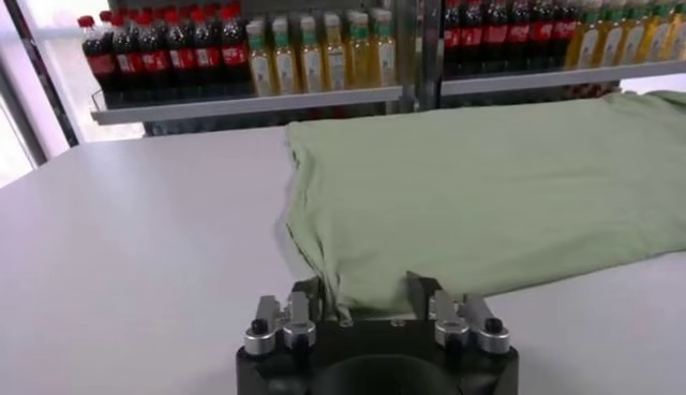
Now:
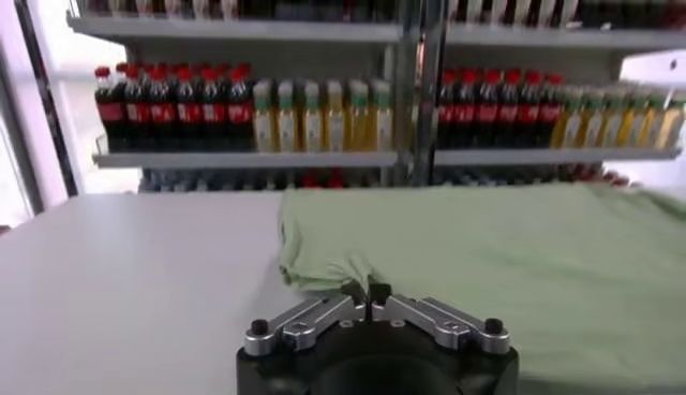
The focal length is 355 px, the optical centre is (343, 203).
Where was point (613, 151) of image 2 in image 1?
[633, 67]
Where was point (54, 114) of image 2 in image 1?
[45, 74]
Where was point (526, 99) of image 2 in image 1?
[539, 15]
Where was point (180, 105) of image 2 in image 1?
[172, 52]
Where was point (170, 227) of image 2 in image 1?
[178, 168]
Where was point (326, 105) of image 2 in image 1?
[324, 40]
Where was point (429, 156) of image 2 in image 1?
[435, 87]
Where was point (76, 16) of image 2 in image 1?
out of view
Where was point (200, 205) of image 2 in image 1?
[206, 145]
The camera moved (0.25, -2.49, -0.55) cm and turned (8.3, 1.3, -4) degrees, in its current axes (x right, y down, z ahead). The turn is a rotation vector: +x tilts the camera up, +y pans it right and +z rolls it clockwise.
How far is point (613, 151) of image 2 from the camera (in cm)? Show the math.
Same point in image 1: (633, 67)
Lens distortion: small
Corrected for the turn = (633, 67) rotated by (-8.3, -1.3, 4) degrees = (616, 144)
Parallax in y = 144 - 151 = -7 px, too small to triangulate
Depth: about 118.0 cm
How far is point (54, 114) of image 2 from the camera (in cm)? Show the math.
Same point in image 1: (45, 74)
Lens distortion: small
Corrected for the turn = (45, 74) rotated by (-8.3, -1.3, 4) degrees = (53, 108)
Parallax in y = 108 - 114 = -6 px, too small to triangulate
Depth: about 90.1 cm
